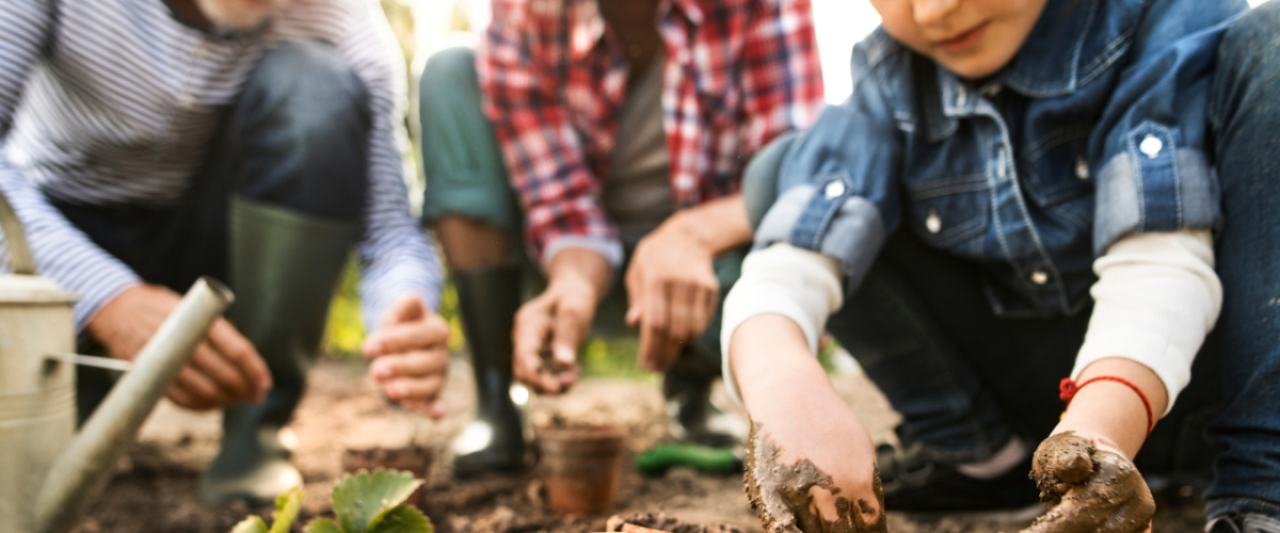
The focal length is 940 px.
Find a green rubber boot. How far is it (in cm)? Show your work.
Position in the image: (280, 334)
Edges: (249, 502), (294, 211)
Span in the image = √((294 − 249)² + (502 − 211)²) = 294 px
Actual span ≈ 31.3 cm
Distance = focal length × actual span / span in the image = 940 × 31.3 / 294 = 100.1 cm
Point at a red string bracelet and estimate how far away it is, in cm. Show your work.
Position in the image: (1075, 389)
Edges: (1061, 383), (1154, 415)
Span in the image = √((1154 − 1061)² + (415 − 383)²) = 98 px
Actual span ≈ 6.7 cm
Distance = focal length × actual span / span in the image = 940 × 6.7 / 98 = 64.3 cm
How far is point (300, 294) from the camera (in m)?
1.008
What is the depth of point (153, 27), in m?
0.995
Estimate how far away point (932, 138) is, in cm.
80.2
